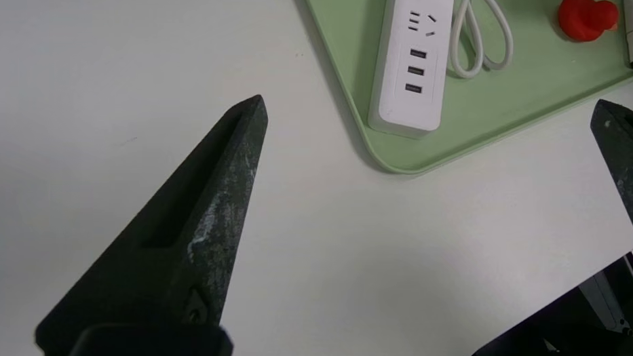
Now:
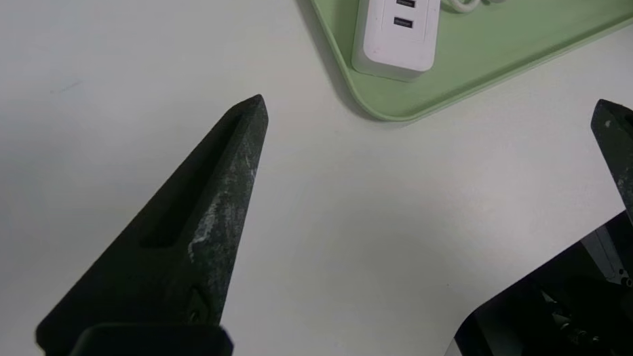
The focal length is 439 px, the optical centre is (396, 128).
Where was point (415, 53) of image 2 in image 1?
[424, 115]
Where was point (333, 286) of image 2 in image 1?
[346, 323]
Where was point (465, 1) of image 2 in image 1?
[468, 68]
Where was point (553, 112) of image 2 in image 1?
[548, 167]
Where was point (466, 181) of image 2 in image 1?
[469, 229]
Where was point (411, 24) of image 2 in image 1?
[420, 89]
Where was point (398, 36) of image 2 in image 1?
[409, 100]
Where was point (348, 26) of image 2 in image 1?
[365, 89]
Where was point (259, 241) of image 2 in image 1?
[282, 278]
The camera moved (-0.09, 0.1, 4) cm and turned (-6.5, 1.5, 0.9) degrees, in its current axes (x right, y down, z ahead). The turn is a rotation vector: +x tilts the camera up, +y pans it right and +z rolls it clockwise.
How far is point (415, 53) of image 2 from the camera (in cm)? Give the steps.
In image 1: (424, 115)
Lens distortion: small
Corrected for the turn = (424, 115) rotated by (6.5, -1.5, -0.9) degrees = (412, 64)
Parallax in y = 64 - 53 = 11 px
Pixels from centre = 64 - 128 = -64 px
Depth = (focal length * move down - pixels from centre * move ahead) / parallax = (439 * 0.1 - (-64) * 4) / 11 = (43.9 - (-256)) / 11 = 299.9 / 11 = 27.3 cm
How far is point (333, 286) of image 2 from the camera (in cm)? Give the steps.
In image 1: (346, 323)
Lens distortion: small
Corrected for the turn = (346, 323) rotated by (6.5, -1.5, -0.9) degrees = (339, 267)
Parallax in y = 267 - 286 = -19 px
Pixels from centre = 267 - 128 = 139 px
Depth = (focal length * move down - pixels from centre * move ahead) / parallax = (439 * 0.1 - 139 * 4) / (-19) = (43.9 - 556) / (-19) = -512.1 / (-19) = 27.0 cm
